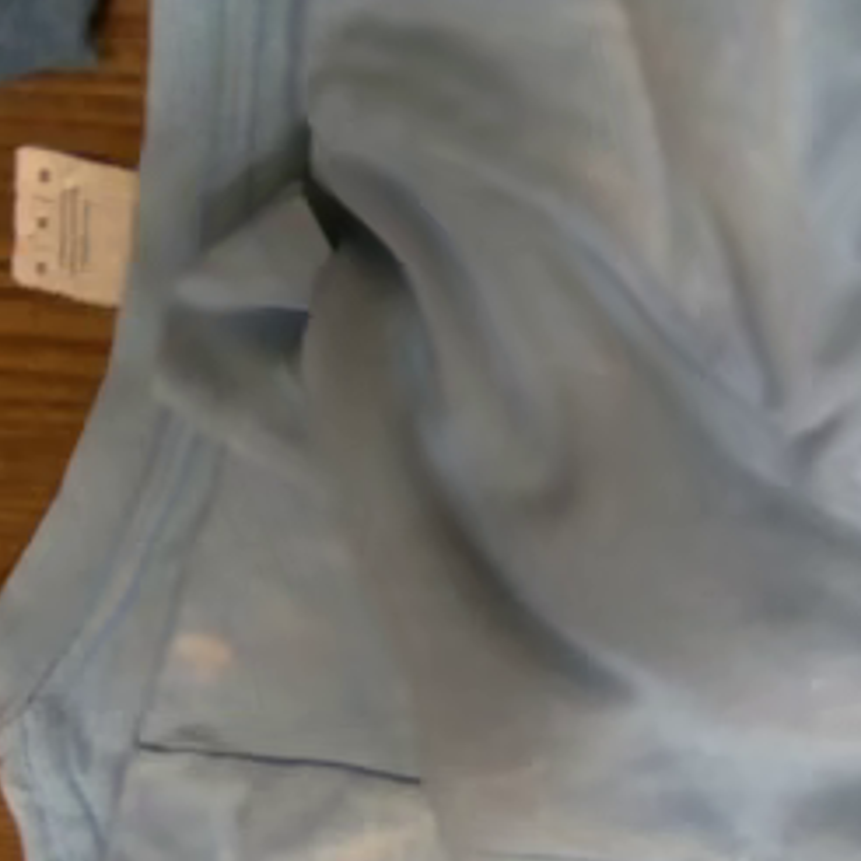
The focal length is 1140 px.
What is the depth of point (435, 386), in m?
0.22
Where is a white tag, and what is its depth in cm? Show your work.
Position in the image: (71, 215)
Edges: (56, 294), (80, 160)
Size in pixels = √((80 - 56)² + (294 - 160)²) = 136 px
Real size ≈ 2.6 cm
Depth = focal length × real size / size in pixels = 1140 × 2.6 / 136 = 21.8 cm
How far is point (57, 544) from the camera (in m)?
0.24
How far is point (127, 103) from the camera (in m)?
0.20
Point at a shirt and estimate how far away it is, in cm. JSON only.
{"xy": [799, 453], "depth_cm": 22.4}
